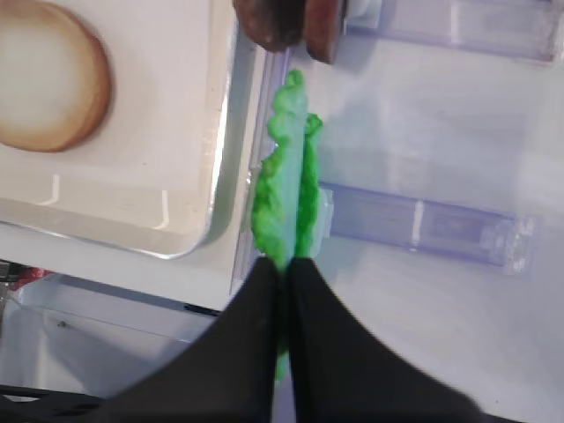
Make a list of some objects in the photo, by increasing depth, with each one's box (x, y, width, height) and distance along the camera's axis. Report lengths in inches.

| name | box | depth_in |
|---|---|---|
| clear plastic holder | [346, 0, 216, 62] | 9.9 |
| clear plastic holder | [322, 183, 214, 91] | 10.7 |
| white tray | [0, 0, 236, 258] | 11.6 |

